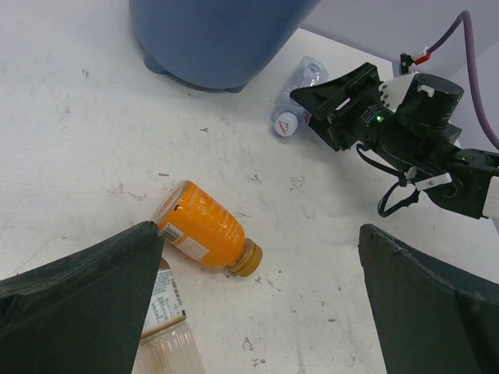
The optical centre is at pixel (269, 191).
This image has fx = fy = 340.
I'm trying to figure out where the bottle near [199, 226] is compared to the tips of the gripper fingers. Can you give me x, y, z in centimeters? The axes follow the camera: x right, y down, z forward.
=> [-6.3, 1.7, 18.0]
